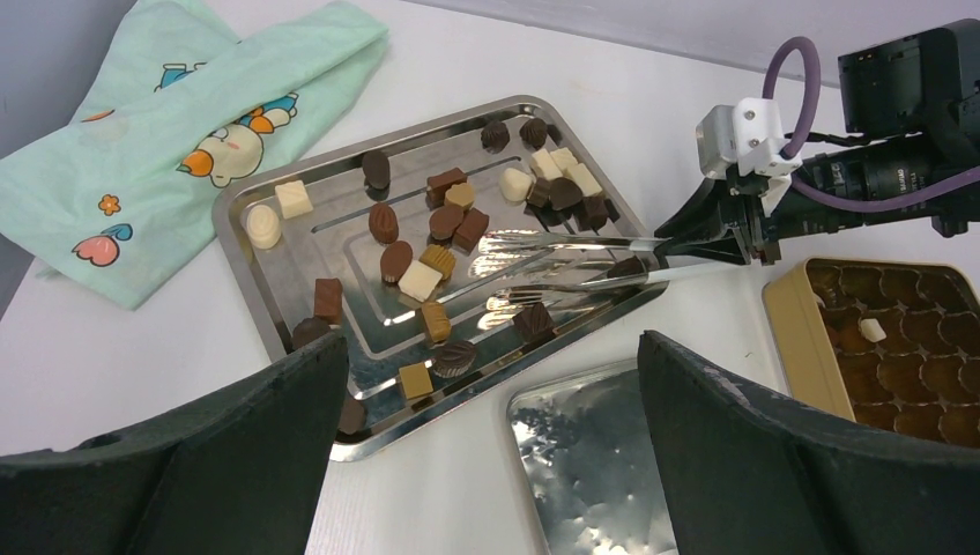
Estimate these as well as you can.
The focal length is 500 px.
Which half of the picture (left or right) would you mask so that the part of the steel tray at pixel [325, 248] disappears?
left
Pushing it away from the image centre, which direction does the steel tray at pixel [325, 248] go: left or right?
left
Would pulling the mint-green cartoon-print cloth at pixel [185, 124] to the right bring it closer to the centre of the photo?
yes
